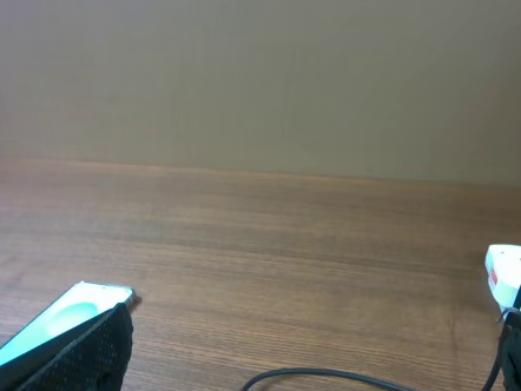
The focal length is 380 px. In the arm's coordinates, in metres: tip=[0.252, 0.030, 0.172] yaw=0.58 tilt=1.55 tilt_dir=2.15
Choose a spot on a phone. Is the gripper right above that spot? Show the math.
Phone: pixel (88, 299)
Where the gripper would land: below the picture
Gap right in the picture ≈ -0.216 m
Gap up in the picture ≈ 0.207 m
Picture right, in the arm's axes = (cos(yaw), sin(yaw)) = (cos(0.58), sin(0.58)) = (0.836, 0.548)
Picture up, in the arm's axes = (-sin(yaw), cos(yaw)) = (-0.548, 0.836)
Move = gap right × picture right + gap up × picture up = -0.216 × (0.836, 0.548) + 0.207 × (-0.548, 0.836) = (-0.294, 0.055) m
Goal = tip + move = (0.252, 0.030) + (-0.294, 0.055) = (-0.042, 0.085) m
Distance to move = √((-0.294)² + 0.055²) = 0.299 m
Lined up (within 0.02 m)? 0.299 ≥ 0.02, so no
